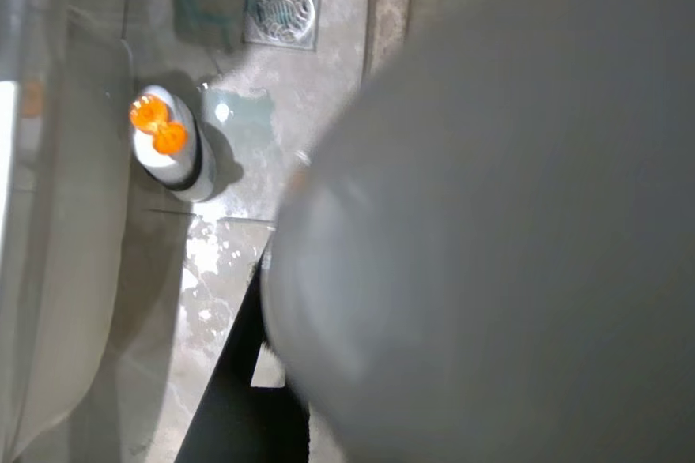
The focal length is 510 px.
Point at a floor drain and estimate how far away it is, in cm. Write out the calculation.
Position in the image: (281, 6)
Endpoints: (247, 10), (316, 15)
Size in the image = sqrt((316 - 247)^2 + (15 - 10)^2) = 69 px
Physical size: about 9.7 cm
Distance from the camera = focal length * physical size / size in the image = 510 * 9.7 / 69 = 71.7 cm
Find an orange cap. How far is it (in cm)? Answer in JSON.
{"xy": [173, 145], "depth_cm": 41.8}
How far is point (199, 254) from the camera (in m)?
0.698
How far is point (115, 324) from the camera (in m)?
0.690
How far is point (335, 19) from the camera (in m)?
0.716
